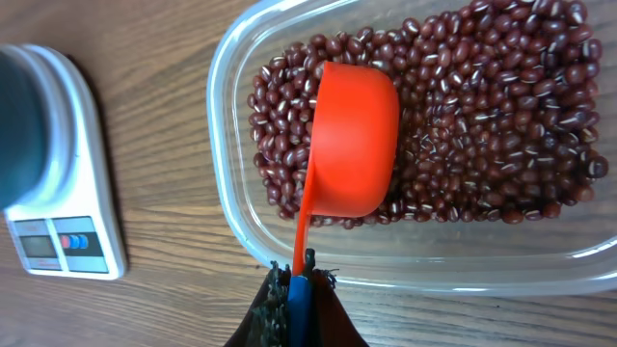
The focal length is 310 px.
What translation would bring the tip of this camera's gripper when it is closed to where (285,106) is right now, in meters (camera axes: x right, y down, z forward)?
(-0.009, -0.064, 0.046)

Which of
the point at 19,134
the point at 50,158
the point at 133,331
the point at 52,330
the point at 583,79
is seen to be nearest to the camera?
the point at 583,79

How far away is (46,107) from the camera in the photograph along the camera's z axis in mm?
247

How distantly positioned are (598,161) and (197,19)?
24.4 centimetres

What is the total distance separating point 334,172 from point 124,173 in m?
0.242

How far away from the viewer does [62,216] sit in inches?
11.33

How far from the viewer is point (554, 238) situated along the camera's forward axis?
0.497 ft

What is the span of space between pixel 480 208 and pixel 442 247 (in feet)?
0.146

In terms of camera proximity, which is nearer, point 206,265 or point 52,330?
point 206,265

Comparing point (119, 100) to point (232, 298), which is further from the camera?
point (119, 100)

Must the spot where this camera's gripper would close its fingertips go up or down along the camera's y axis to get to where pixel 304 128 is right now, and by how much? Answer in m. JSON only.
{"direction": "up", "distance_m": 0.054}

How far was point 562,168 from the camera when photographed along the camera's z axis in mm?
119

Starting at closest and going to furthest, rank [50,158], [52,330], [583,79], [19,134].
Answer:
1. [583,79]
2. [19,134]
3. [50,158]
4. [52,330]

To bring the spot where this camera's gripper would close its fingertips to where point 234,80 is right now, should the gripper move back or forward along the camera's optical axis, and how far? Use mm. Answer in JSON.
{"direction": "forward", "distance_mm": 43}

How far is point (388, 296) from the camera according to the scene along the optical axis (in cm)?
18.9

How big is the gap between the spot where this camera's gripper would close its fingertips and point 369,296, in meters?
0.115

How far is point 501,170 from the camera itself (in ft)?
0.429

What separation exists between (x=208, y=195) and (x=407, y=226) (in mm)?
146

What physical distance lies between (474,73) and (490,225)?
8.1 cm

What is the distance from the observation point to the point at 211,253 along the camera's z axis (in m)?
0.245

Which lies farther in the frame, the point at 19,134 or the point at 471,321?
the point at 19,134

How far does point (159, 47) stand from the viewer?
24.6cm

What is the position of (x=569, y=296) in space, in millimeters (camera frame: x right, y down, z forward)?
(129, 61, 152)

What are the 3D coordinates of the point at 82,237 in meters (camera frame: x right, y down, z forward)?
(-0.203, 0.060, 0.282)

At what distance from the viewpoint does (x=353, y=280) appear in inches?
7.78

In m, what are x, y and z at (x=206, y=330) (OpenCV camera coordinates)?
(-0.082, 0.130, 0.256)

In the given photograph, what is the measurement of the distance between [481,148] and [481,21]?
51 mm
